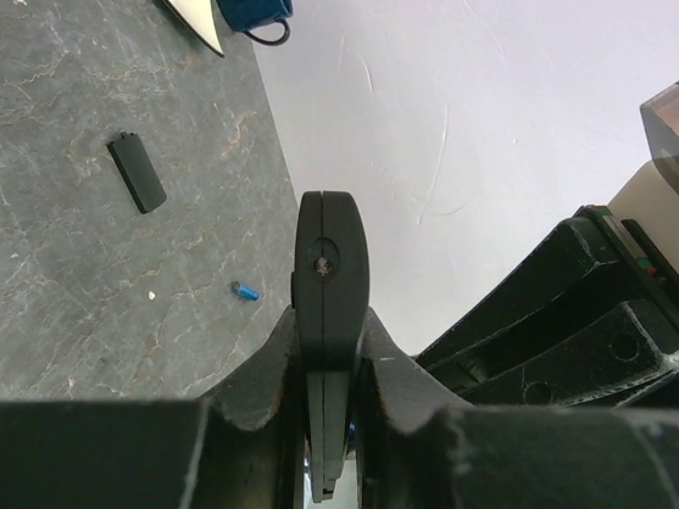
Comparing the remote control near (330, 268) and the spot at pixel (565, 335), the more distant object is the spot at pixel (565, 335).
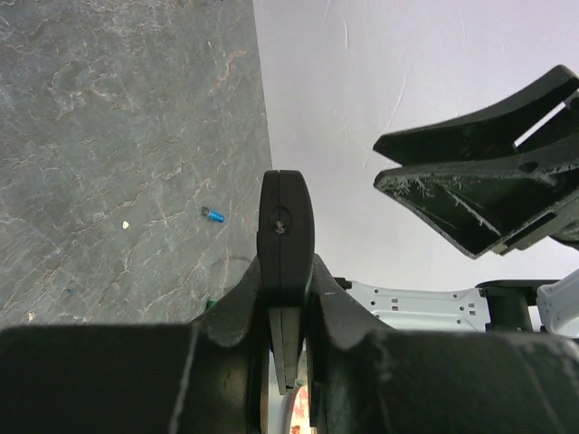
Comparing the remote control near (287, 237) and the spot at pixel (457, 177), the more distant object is the spot at pixel (457, 177).
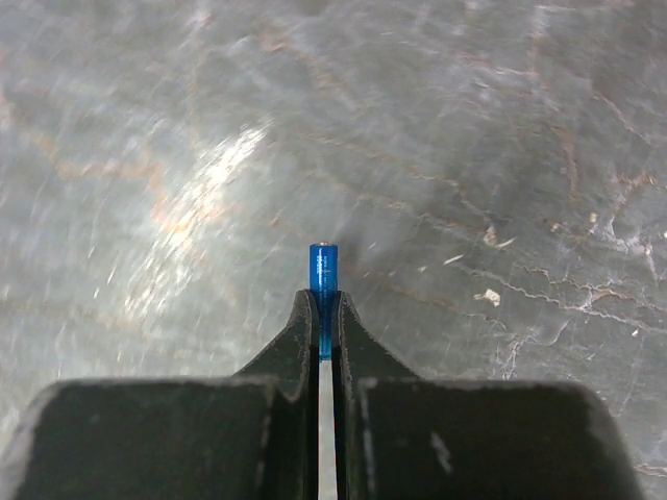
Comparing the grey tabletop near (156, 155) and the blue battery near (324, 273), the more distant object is the grey tabletop.
